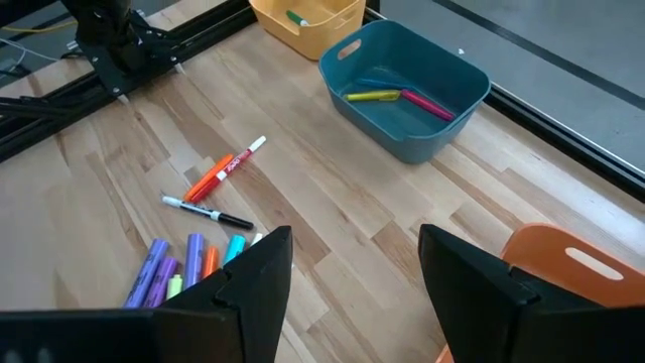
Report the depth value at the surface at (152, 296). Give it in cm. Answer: ~36.7 cm
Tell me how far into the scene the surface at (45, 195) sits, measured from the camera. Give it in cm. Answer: ~47.3 cm
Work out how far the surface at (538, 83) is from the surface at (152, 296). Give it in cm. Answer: ~197.0 cm
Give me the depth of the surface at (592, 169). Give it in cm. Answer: ~41.5 cm
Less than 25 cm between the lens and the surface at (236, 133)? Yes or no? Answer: no
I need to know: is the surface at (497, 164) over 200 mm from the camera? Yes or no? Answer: yes
